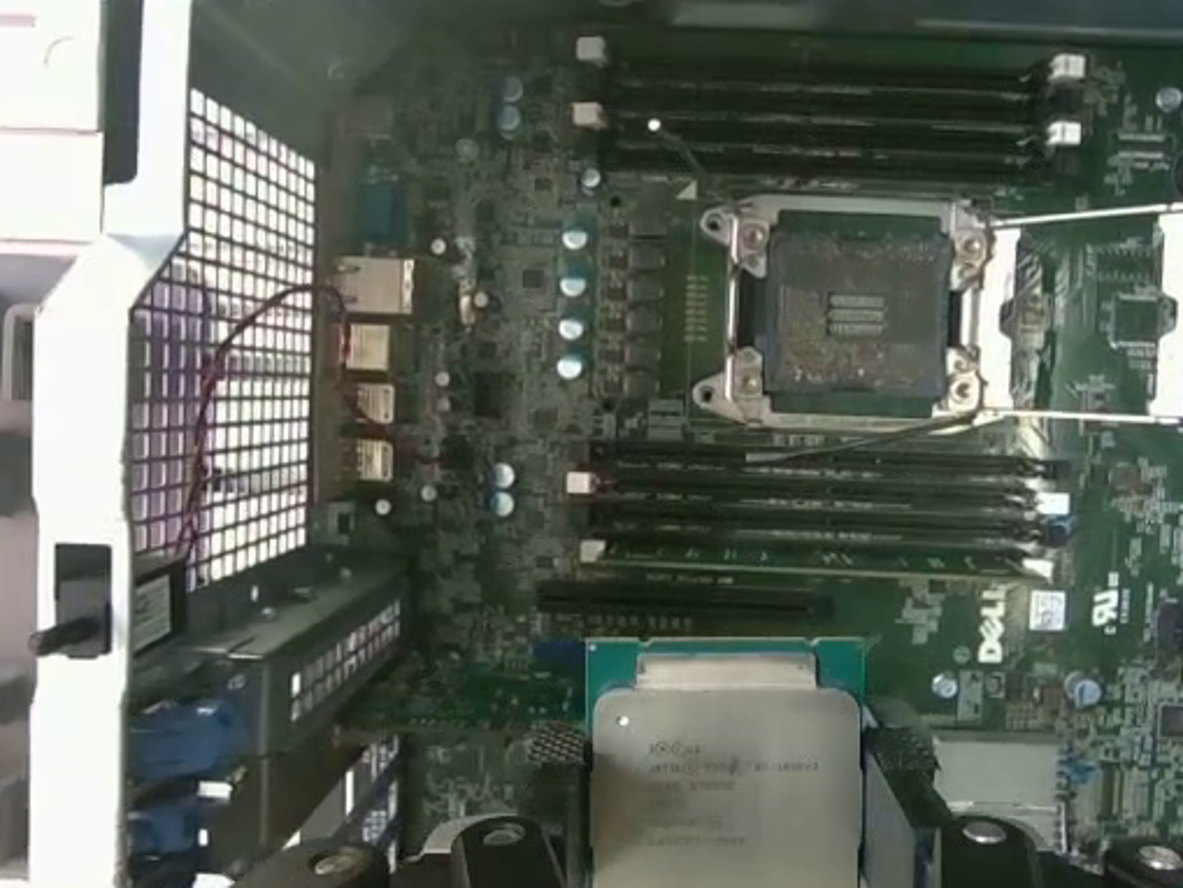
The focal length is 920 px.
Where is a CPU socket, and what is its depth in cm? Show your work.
Location: (849, 317)
Opposite edges: (727, 309), (975, 319)
Apparent size = sqrt((975 - 727)**2 + (319 - 309)**2) = 248 px
Real size ~ 8.0 cm
Distance = focal length * real size / apparent size = 920 * 8.0 / 248 = 29.7 cm
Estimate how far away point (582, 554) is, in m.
0.286
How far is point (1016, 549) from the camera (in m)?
0.295
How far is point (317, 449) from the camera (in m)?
0.272
